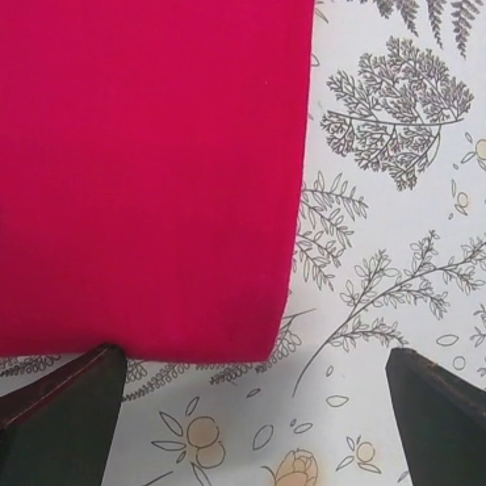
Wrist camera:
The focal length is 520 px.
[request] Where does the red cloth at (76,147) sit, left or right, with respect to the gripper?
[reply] left
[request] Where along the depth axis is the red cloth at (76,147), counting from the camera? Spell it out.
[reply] one hundred thirty-six millimetres
